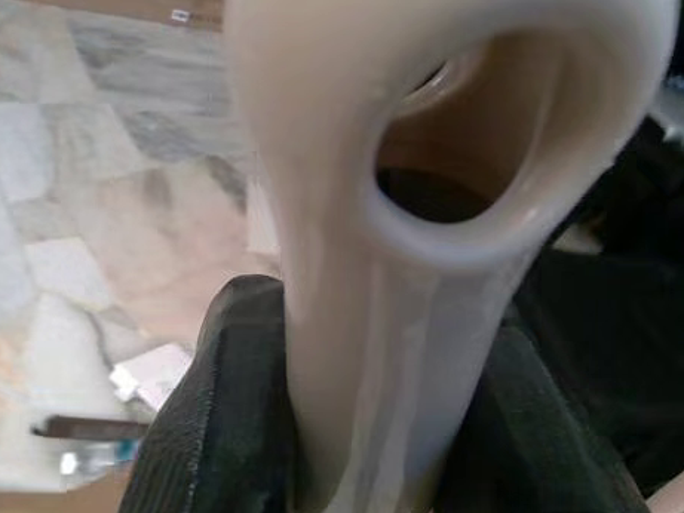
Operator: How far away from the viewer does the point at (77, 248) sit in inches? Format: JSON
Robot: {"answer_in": 42.5}
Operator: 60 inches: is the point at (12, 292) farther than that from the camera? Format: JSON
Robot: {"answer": false}
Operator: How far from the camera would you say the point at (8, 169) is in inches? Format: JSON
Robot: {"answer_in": 45.9}
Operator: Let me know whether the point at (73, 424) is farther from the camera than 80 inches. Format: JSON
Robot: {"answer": false}
